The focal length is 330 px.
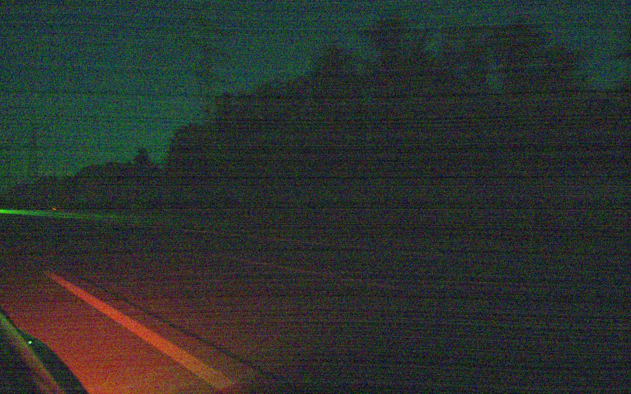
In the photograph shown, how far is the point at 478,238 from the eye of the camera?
9027mm

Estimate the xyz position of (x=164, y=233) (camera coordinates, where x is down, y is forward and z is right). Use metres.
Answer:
(1.90, 17.11, -7.62)

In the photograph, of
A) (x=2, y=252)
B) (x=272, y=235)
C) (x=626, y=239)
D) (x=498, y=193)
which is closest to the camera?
(x=626, y=239)

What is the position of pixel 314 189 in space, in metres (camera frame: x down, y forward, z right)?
(-0.86, 43.21, 0.46)

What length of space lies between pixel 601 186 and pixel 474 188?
28.5ft

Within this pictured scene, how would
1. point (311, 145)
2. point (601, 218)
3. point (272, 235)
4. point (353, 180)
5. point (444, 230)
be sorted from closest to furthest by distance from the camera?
point (601, 218) < point (444, 230) < point (272, 235) < point (353, 180) < point (311, 145)

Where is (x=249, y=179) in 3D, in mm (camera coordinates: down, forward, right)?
(-2356, 49502, -9203)

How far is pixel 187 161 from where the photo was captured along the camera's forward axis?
63.2m

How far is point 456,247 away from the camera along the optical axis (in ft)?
30.7

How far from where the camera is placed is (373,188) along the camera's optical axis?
1541 inches

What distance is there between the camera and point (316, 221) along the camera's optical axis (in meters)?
13.0

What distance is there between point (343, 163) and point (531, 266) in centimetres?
3707

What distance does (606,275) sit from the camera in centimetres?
634

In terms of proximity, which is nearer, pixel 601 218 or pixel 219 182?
pixel 601 218

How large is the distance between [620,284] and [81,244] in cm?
1566

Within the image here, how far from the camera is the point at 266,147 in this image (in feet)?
171

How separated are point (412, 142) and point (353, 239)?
97.0 feet

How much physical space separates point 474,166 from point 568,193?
9239mm

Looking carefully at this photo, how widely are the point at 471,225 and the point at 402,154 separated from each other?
1102 inches

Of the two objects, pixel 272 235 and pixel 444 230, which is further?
pixel 272 235

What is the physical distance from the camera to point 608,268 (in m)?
6.95

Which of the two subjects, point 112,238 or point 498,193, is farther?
point 498,193

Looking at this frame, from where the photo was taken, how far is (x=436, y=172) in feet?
118
